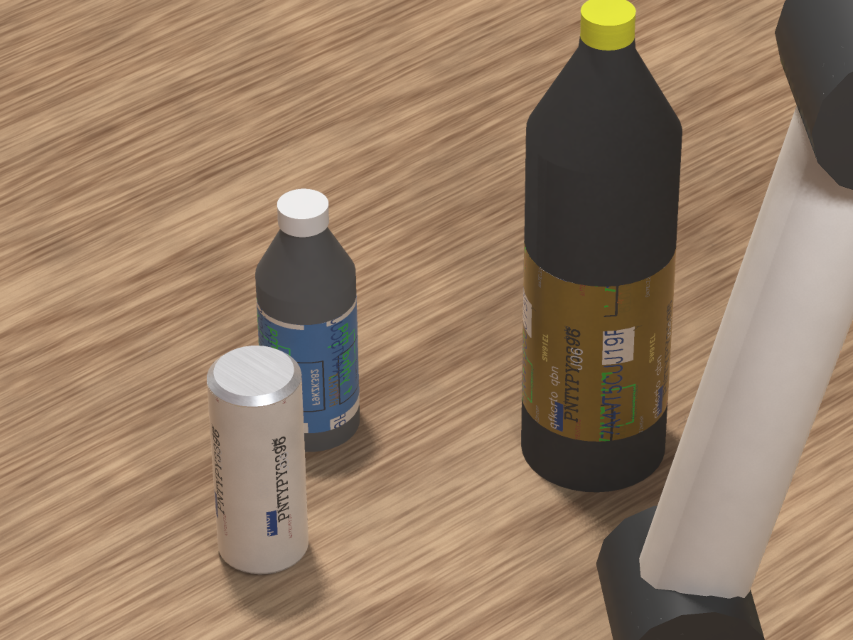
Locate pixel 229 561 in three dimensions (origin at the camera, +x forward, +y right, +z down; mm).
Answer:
(1750, -114, 140)

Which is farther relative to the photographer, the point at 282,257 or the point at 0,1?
the point at 0,1

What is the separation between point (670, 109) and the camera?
5.542 ft

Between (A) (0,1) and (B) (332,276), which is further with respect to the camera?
(A) (0,1)

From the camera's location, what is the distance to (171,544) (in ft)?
5.816

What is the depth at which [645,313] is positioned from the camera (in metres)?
1.732

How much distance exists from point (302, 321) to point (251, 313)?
0.574 ft

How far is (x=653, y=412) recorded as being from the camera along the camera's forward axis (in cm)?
178.7

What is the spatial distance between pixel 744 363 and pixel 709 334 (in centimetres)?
55.4

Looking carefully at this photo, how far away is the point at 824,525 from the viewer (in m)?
1.781

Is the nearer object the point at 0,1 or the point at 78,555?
the point at 78,555

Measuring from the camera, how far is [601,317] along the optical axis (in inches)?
67.89

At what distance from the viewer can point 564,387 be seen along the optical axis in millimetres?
1762

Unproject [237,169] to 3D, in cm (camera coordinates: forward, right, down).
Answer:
(207.3, -13.0, -10.3)

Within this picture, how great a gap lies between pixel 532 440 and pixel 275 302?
17.7 centimetres

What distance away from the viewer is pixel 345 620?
172.1cm

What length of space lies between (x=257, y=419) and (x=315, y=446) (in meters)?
0.164
